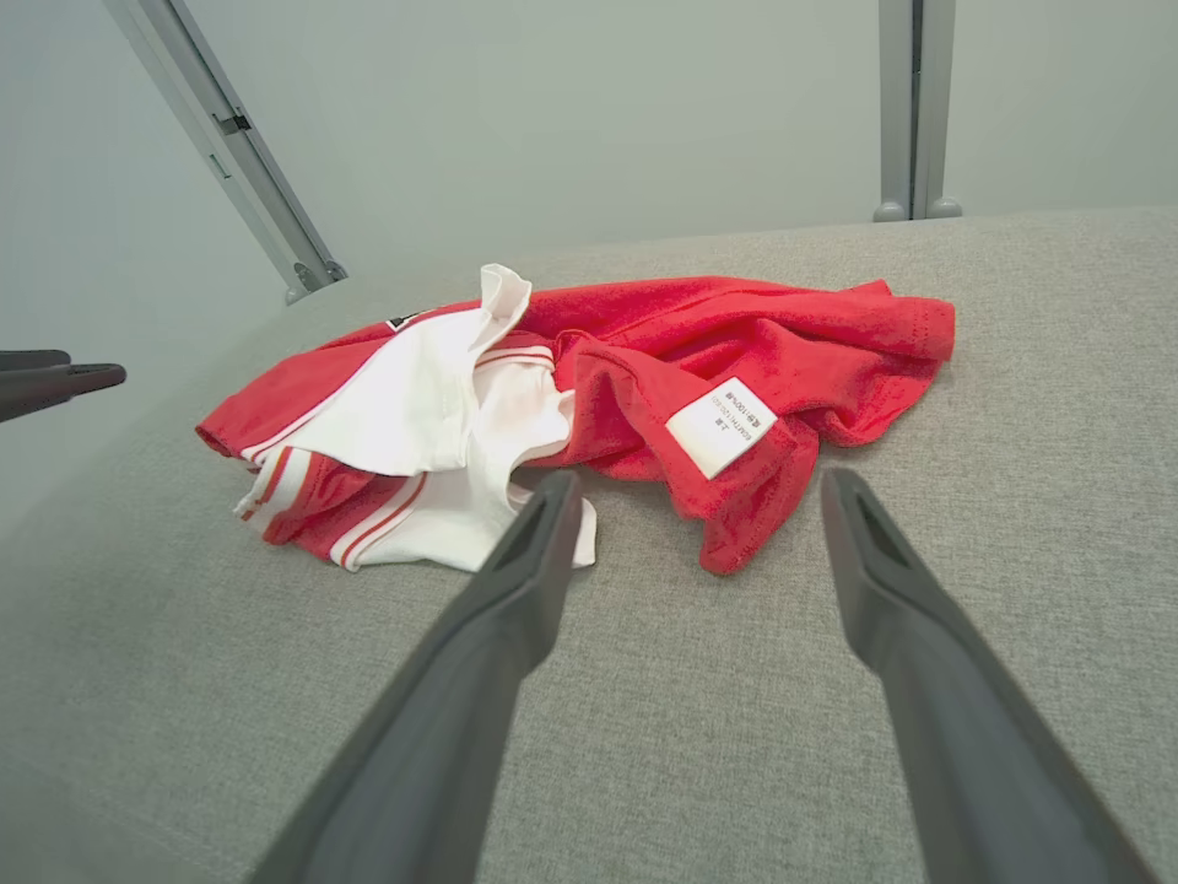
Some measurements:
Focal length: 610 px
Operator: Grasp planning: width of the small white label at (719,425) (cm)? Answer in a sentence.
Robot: The estimated width of the small white label at (719,425) is 3.2 centimeters.
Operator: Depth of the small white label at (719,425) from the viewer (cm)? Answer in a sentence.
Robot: The small white label at (719,425) has a depth from the camera of 21.5 centimeters.
